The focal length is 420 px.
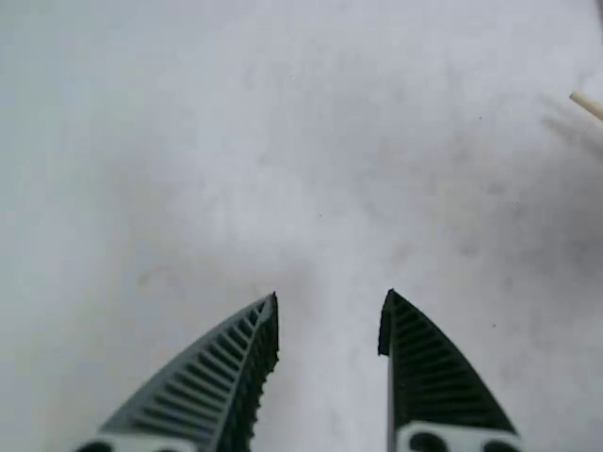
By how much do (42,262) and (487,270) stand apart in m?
0.199

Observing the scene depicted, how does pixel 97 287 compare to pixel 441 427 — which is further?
pixel 97 287

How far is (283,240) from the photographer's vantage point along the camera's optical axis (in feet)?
0.608

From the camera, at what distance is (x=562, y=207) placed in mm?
169

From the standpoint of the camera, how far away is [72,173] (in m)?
0.214

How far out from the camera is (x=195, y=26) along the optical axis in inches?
8.89

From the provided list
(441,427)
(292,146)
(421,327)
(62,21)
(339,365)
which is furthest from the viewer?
(62,21)

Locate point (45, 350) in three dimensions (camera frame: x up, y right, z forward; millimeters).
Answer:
(-56, -115, 191)

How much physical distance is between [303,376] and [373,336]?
3.2 centimetres

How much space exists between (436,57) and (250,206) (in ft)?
0.359

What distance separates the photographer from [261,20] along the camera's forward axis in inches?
8.63

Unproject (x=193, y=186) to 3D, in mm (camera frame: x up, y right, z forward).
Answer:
(18, -51, 200)

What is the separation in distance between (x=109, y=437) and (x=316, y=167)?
13.8 centimetres

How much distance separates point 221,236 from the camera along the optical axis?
0.191 metres

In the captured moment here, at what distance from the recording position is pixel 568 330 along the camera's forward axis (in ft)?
0.514

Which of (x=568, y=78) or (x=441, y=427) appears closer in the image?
(x=441, y=427)

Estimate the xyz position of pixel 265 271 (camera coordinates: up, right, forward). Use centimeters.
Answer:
(-2.0, -1.6, 18.3)

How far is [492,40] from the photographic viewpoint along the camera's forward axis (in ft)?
0.635

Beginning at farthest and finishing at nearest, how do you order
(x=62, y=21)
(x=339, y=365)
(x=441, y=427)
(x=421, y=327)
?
1. (x=62, y=21)
2. (x=339, y=365)
3. (x=421, y=327)
4. (x=441, y=427)

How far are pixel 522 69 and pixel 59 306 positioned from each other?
233mm

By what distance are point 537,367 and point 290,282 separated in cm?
9.8

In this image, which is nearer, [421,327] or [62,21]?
[421,327]

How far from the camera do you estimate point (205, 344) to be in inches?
3.96
